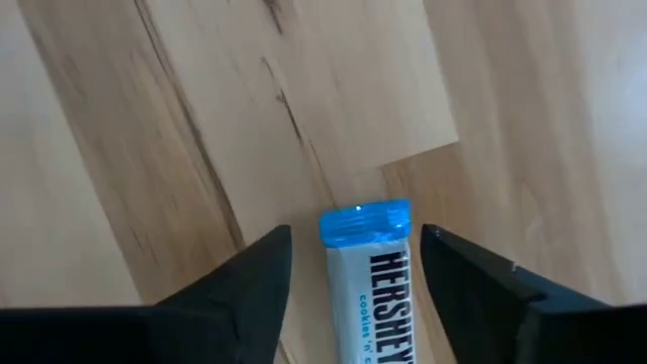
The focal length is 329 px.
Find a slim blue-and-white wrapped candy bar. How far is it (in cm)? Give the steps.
Location: (368, 278)
Opposite edges: (329, 285), (411, 282)
Size in pixels = √((411 − 329)² + (285 − 282)²) = 82 px
True size ≈ 2.9 cm
Depth = focal length × true size ÷ size in pixels = 329 × 2.9 ÷ 82 = 11.6 cm
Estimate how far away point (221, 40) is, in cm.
11.5
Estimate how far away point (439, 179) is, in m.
0.12
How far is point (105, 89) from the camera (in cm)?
11.4
